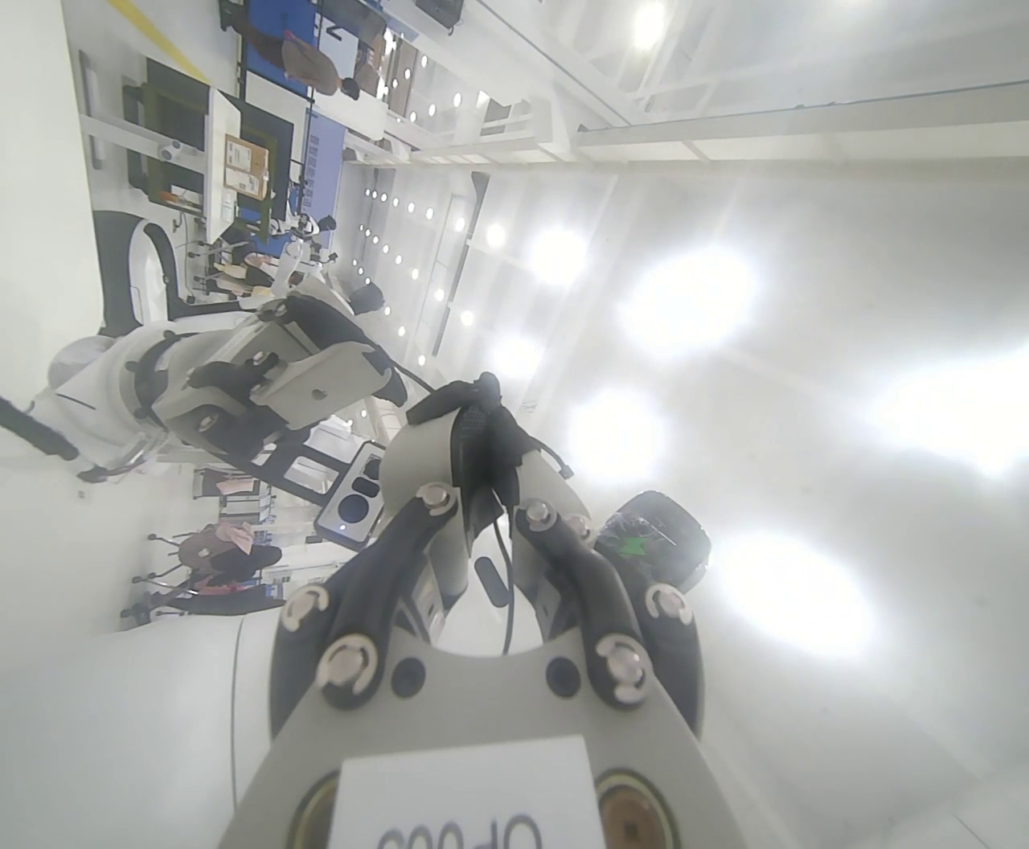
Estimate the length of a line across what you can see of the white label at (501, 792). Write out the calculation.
Real span ≈ 3.5 cm
Endpoints: (336, 792), (595, 792)
Span in the image = 595 - 336 = 259 px
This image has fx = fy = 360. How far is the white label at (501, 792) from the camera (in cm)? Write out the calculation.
Distance = focal length × real span / span in the image = 360 × 3.5 / 259 = 4.9 cm
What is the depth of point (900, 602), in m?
1.63
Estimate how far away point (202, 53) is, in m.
2.51
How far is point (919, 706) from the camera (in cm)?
158.8
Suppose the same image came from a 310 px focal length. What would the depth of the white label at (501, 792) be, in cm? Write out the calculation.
Distance = focal length × real span / span in the image = 310 × 3.5 / 259 = 4.2 cm
